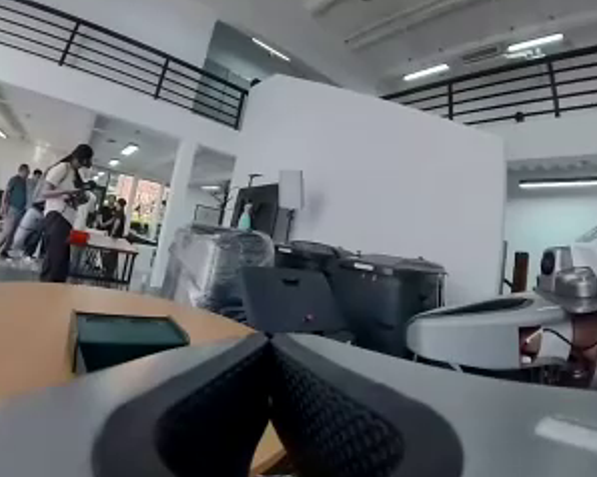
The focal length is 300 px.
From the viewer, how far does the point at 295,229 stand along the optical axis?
3.458 metres

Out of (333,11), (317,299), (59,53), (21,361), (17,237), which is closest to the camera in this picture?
(21,361)

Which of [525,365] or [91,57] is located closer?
[525,365]

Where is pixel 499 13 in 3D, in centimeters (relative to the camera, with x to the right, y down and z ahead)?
(430.0, -443.0, 461.3)

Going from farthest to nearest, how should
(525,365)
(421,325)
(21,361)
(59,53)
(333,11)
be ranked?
(333,11) → (59,53) → (21,361) → (421,325) → (525,365)

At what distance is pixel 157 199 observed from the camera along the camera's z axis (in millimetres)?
7505

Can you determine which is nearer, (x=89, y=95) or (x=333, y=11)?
(x=89, y=95)

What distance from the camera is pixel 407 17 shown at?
5258 millimetres

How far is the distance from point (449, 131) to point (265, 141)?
264.5cm

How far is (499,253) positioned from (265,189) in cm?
240.3

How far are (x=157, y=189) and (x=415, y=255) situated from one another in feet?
23.140

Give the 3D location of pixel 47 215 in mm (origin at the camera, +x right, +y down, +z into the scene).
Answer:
(-2225, -136, 2180)

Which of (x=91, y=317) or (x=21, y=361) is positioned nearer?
(x=21, y=361)

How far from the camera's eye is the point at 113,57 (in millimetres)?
3441

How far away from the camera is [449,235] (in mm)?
2227

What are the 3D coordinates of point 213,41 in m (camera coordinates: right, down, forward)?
(-1.822, -4.281, 5.546)

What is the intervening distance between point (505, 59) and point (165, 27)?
696.4 centimetres

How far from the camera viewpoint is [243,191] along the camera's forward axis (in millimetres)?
3779

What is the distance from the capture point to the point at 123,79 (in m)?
3.639

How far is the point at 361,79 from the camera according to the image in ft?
23.291

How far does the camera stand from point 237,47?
578.8 centimetres

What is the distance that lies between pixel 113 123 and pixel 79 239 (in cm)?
320.3

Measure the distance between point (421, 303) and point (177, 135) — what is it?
4.100 metres
